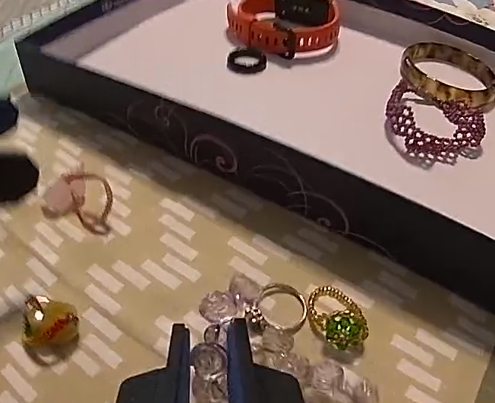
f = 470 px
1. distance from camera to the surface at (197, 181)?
around 19.7 cm
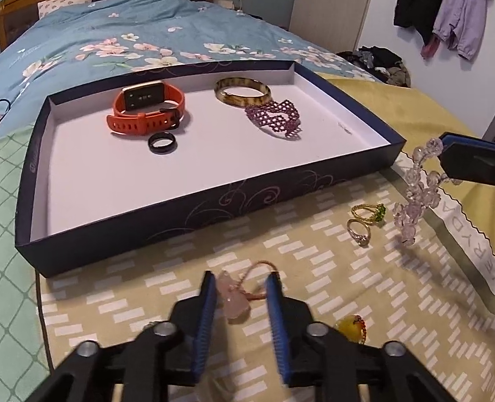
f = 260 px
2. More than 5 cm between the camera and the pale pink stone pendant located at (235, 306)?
yes
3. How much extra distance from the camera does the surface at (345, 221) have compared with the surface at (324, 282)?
around 3.4 cm
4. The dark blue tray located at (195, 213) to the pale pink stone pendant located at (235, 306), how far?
around 5.3 cm
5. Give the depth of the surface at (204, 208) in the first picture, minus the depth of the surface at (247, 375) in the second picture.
8.8 cm
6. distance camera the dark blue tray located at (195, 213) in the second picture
around 13.6 cm
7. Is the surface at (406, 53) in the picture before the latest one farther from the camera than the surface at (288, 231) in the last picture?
yes
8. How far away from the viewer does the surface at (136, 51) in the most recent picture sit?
around 52.7 cm
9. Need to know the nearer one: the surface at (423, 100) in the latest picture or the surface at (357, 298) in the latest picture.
the surface at (357, 298) in the latest picture
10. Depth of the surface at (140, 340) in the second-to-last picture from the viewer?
around 14.5 cm
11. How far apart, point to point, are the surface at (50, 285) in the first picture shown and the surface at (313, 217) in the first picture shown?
around 10.3 cm
